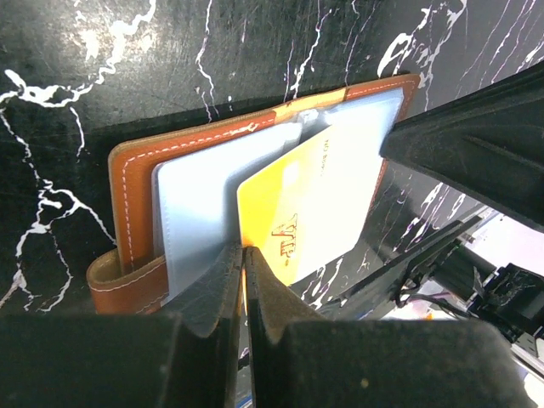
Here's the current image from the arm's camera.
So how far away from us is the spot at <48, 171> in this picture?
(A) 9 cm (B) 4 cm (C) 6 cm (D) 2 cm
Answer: (A) 9 cm
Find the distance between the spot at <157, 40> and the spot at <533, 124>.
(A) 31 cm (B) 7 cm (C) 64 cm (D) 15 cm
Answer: (D) 15 cm
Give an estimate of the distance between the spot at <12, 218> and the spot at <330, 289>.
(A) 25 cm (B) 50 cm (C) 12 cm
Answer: (A) 25 cm
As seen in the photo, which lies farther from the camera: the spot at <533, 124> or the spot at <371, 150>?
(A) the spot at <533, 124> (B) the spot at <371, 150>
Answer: (B) the spot at <371, 150>
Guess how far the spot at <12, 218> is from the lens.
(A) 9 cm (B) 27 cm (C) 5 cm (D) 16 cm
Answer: (A) 9 cm
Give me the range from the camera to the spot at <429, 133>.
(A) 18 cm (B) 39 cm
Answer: (A) 18 cm
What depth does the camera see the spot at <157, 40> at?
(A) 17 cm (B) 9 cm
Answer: (B) 9 cm
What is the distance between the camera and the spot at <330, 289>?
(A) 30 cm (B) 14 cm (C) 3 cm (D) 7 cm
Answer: (A) 30 cm
